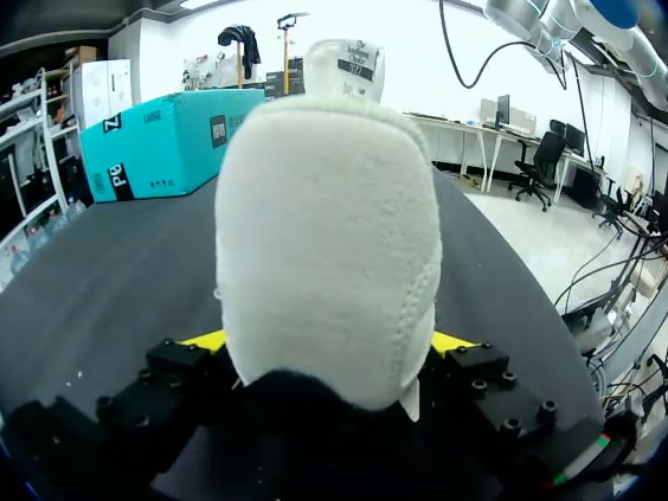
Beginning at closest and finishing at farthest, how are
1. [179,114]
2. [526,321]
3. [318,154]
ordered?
[318,154] → [526,321] → [179,114]

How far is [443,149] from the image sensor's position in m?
2.871

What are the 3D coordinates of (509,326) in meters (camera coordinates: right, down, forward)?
(0.122, 0.054, 0.136)

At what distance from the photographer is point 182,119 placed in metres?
0.269

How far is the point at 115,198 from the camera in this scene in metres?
0.324

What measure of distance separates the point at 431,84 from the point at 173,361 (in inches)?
130.14

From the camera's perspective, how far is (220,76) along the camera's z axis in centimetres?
222.8

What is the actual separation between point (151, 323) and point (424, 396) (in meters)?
0.170

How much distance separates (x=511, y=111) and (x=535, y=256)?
7.542 ft

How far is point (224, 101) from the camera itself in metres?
0.372

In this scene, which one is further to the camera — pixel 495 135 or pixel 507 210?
pixel 495 135

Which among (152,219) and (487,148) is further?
(487,148)

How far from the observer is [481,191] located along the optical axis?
2.485 meters

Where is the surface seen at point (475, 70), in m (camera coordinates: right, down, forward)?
(1.823, -2.254, 2.157)

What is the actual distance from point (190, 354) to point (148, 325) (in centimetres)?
10.2

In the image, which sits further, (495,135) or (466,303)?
(495,135)

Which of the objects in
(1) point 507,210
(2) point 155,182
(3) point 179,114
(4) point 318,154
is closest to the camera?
(4) point 318,154

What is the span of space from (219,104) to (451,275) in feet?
1.463

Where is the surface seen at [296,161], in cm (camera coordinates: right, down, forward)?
(-0.7, -1.6, 4.3)

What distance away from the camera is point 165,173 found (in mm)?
298

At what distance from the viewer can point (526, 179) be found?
261.2 centimetres

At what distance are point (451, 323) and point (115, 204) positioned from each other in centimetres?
52.2

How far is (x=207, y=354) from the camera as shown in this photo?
74 millimetres
